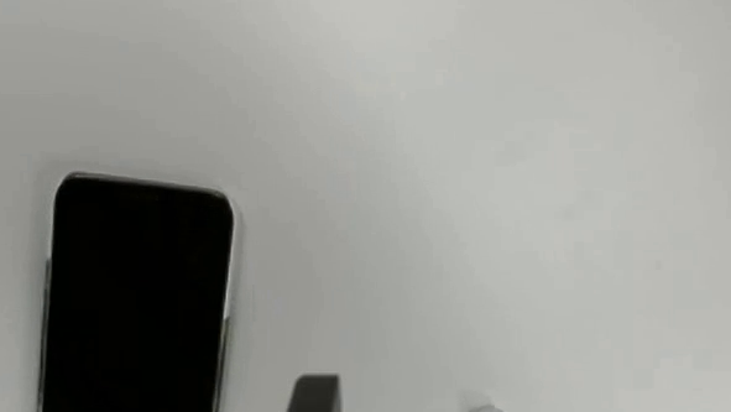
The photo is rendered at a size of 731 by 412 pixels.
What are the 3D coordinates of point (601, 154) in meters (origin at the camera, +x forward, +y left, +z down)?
(0.397, -0.104, -0.023)

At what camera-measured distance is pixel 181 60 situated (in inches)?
14.81

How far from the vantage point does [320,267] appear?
395 mm

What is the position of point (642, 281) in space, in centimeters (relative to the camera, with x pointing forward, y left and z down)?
(40.9, -12.8, 3.5)

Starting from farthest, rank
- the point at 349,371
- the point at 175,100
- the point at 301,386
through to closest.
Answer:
the point at 349,371 → the point at 175,100 → the point at 301,386

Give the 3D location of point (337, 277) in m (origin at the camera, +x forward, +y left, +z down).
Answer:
(0.396, 0.012, 0.032)

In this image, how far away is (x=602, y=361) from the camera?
16.31 inches

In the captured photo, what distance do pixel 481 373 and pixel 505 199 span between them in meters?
0.081

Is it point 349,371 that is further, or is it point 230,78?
point 349,371

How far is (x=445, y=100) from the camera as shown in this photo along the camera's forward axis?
15.27 inches

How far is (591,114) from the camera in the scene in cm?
39.4

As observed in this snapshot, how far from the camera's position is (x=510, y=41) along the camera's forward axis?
1.266 feet

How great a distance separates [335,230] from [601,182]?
11.9 centimetres

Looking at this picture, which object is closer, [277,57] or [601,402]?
[277,57]

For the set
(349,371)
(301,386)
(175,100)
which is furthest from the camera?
(349,371)

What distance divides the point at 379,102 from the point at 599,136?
0.320 ft

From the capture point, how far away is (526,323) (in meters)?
0.408

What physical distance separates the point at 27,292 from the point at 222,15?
0.458ft

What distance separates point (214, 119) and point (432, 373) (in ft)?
0.480

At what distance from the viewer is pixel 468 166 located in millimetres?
393

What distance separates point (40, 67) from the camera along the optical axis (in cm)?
37.2

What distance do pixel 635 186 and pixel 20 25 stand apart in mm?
262

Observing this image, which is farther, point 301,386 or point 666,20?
point 666,20
